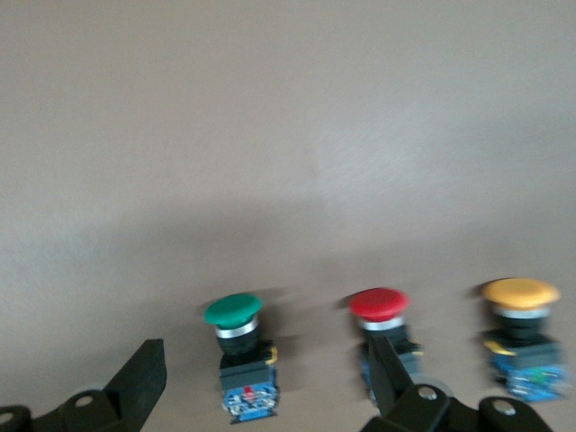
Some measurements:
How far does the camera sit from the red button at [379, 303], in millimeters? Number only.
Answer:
232
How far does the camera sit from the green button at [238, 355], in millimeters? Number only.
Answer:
232
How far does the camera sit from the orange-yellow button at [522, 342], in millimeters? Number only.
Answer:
235
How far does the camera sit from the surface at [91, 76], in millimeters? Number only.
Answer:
239
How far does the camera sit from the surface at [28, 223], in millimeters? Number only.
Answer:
244
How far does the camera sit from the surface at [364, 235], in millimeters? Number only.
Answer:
250
